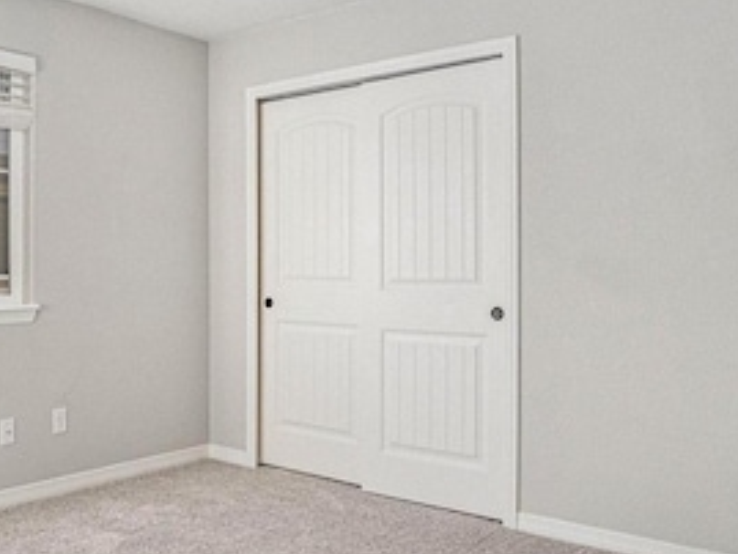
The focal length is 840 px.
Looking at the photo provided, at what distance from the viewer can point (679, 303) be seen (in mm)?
3389

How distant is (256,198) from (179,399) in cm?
119

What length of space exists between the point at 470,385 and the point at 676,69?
1.51 metres

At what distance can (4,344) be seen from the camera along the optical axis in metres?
3.66

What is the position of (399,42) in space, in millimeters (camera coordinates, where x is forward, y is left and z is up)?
(4071, -113, 1090)

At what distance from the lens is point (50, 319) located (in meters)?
3.88

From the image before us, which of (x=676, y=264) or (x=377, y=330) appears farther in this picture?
(x=377, y=330)

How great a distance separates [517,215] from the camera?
12.3 ft

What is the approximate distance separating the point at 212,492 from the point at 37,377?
3.35ft

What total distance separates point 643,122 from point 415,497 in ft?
6.28

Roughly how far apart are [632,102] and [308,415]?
84.3 inches

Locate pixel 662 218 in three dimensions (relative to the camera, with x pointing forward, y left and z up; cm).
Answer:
(343, -107, 21)

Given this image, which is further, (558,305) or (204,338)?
(204,338)

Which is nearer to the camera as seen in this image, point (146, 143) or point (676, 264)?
point (676, 264)

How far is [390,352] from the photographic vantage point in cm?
417

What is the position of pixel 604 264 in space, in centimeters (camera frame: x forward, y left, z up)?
(355, -90, 4)

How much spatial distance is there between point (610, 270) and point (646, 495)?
0.88m

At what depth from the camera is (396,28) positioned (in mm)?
4081

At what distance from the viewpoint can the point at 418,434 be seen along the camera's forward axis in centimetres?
406

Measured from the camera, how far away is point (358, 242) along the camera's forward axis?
4.28 metres

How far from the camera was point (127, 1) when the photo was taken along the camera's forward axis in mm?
4024
